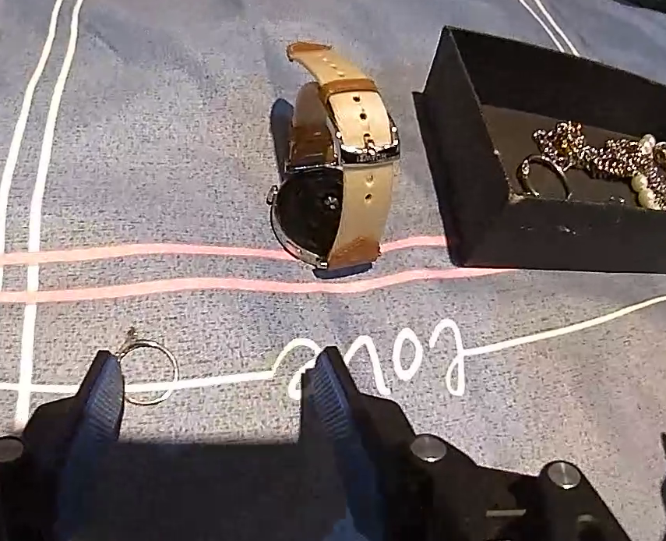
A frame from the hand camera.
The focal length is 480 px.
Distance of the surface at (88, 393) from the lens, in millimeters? 90
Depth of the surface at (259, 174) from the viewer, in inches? 6.7
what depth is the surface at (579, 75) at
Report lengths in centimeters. 20.5
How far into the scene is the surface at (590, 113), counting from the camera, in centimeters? 22.6
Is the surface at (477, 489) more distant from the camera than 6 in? no
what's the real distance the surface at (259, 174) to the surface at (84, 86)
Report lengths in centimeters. 8.8
